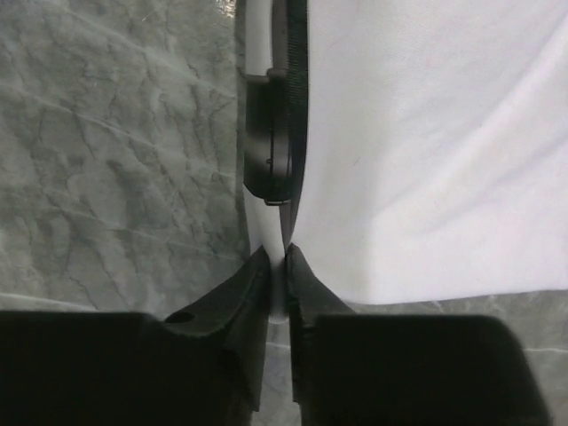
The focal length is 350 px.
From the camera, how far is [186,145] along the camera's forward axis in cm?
13.0

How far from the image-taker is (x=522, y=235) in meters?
0.19

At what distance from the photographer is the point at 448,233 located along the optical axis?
17.7 cm

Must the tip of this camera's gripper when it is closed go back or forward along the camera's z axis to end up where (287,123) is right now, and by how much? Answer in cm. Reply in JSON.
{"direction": "back", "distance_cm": 2.4}

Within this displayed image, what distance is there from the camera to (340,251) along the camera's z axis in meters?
0.17

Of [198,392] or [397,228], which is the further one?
[397,228]

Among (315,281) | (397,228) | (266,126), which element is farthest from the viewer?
(397,228)

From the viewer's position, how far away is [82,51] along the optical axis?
110 mm

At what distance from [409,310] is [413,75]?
12.6cm

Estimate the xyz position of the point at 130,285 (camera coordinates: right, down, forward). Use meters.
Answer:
(-0.067, 0.031, 0.145)

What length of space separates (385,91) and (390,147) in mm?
23

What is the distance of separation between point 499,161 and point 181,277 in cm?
15.7

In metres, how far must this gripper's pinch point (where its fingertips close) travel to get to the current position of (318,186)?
0.03

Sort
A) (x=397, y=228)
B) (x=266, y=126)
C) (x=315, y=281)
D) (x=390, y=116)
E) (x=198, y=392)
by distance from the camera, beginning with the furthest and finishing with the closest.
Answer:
(x=397, y=228), (x=390, y=116), (x=266, y=126), (x=315, y=281), (x=198, y=392)

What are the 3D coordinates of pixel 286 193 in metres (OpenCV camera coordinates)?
(-0.002, -0.007, 0.133)

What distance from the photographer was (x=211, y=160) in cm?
13.4

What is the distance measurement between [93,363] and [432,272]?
18.1 cm

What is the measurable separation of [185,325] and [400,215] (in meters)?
0.12

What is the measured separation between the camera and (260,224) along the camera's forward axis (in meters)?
0.14

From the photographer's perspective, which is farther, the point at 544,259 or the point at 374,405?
the point at 544,259

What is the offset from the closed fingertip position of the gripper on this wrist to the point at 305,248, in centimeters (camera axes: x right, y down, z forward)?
(1.2, -0.2, 1.0)

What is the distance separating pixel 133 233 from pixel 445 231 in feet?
0.48

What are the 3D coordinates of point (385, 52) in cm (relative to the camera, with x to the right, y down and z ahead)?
(3.7, -6.1, 13.4)

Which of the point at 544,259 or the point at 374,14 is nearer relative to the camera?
the point at 374,14

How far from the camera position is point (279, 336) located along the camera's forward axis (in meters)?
0.18

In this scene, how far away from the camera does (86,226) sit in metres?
0.13

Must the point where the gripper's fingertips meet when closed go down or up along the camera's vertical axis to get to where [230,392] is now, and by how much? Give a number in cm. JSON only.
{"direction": "down", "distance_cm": 2.5}
